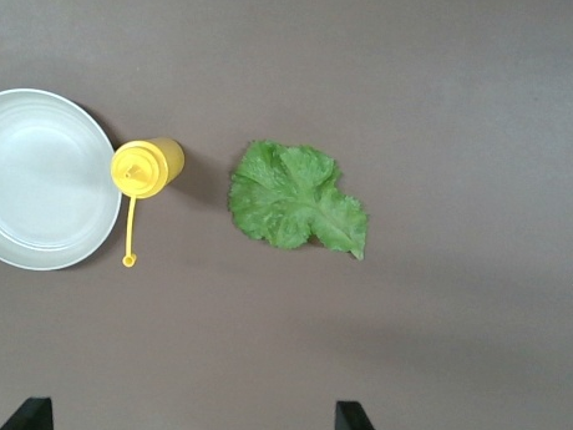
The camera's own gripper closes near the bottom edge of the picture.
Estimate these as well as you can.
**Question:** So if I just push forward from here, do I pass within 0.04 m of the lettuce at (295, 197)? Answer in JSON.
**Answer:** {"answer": false}

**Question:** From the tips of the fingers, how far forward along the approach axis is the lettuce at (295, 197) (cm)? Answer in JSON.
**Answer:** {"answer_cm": 36.7}

